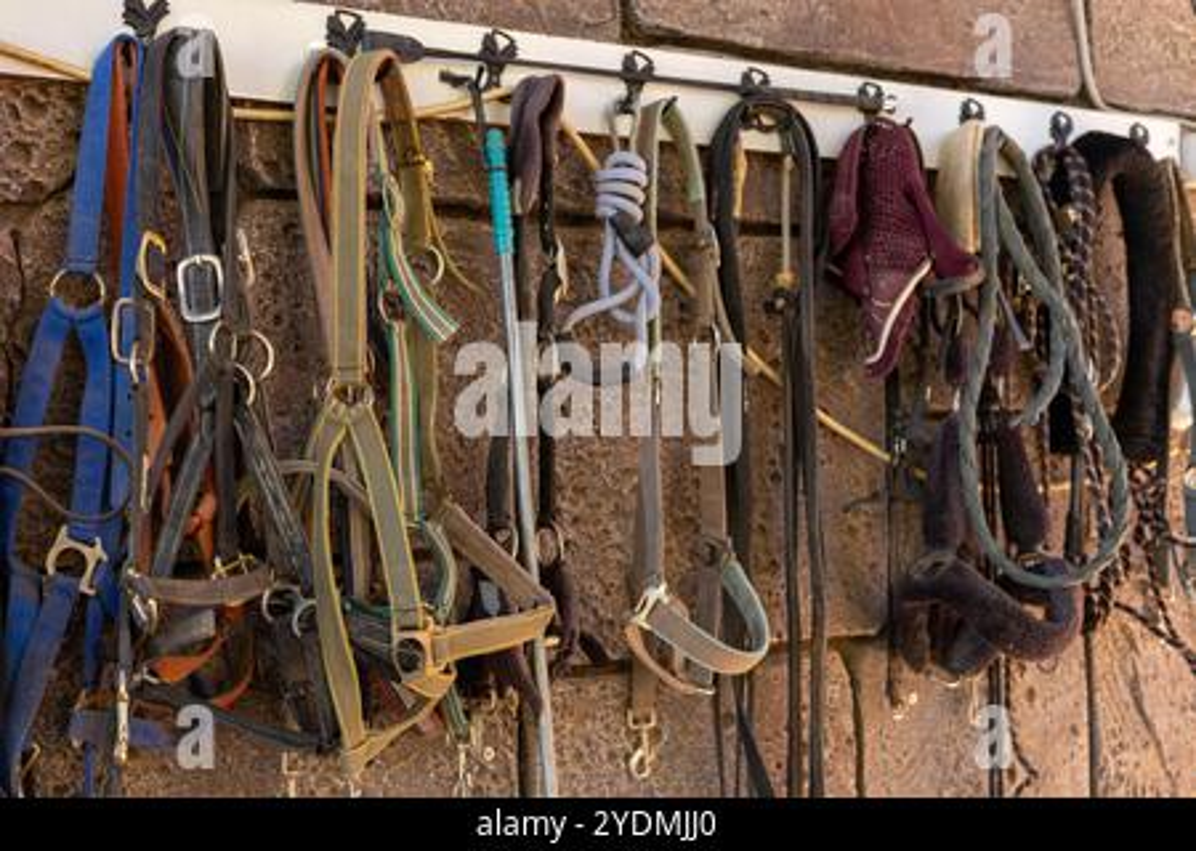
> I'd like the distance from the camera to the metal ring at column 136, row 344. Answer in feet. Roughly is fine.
6 feet.
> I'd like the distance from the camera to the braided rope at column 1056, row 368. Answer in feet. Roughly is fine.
7 feet.
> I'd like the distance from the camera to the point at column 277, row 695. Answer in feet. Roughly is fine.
6 feet.
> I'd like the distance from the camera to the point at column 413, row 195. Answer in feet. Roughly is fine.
6 feet.
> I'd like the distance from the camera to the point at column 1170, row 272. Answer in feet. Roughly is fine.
7 feet.
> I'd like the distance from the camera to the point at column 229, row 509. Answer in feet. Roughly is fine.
6 feet.
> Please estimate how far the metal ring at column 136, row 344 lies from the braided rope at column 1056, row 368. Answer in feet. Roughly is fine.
3 feet.
